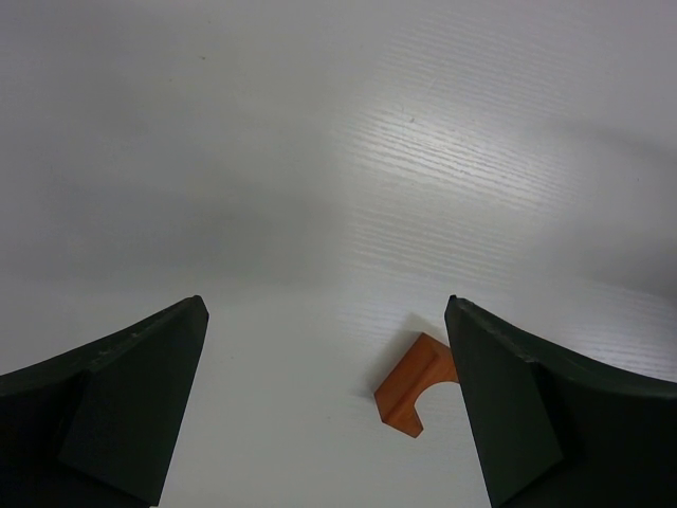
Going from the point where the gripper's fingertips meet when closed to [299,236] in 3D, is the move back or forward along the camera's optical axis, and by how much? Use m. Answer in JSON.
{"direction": "forward", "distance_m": 0.103}

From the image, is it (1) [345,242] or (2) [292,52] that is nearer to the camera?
(2) [292,52]

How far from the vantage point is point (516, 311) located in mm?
289

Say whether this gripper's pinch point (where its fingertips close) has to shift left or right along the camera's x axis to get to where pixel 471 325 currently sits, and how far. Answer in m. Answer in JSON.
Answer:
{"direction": "right", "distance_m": 0.044}

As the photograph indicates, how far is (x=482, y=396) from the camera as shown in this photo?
0.110m

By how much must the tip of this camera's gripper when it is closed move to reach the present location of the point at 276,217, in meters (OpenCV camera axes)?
(-0.032, -0.041, 0.098)

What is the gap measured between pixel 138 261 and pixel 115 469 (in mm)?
177

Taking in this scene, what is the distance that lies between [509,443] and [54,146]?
252 mm

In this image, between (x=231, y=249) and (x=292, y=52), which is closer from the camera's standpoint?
(x=292, y=52)

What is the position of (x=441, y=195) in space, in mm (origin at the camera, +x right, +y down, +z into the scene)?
(61, -36, 255)

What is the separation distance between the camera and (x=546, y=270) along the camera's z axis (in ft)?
0.921

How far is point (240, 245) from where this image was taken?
9.84 inches

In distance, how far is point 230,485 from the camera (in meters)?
0.308

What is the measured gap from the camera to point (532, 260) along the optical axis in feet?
0.909

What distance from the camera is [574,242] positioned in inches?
10.88

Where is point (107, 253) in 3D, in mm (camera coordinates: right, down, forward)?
(-138, -1, 242)

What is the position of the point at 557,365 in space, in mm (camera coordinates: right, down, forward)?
(43, 22, 82)

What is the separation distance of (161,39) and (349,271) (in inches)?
6.46

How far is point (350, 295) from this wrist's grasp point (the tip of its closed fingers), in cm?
12.1

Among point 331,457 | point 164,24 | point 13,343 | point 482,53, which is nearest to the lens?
point 164,24

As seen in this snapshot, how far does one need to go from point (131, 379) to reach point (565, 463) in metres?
0.092

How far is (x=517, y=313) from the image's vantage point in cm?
28.9

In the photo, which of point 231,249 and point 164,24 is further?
point 231,249

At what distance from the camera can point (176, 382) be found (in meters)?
0.122

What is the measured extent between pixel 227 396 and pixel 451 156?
8.46 inches

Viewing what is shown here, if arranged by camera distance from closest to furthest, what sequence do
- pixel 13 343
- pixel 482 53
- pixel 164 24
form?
1. pixel 164 24
2. pixel 482 53
3. pixel 13 343

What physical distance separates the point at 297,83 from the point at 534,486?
20.9 cm
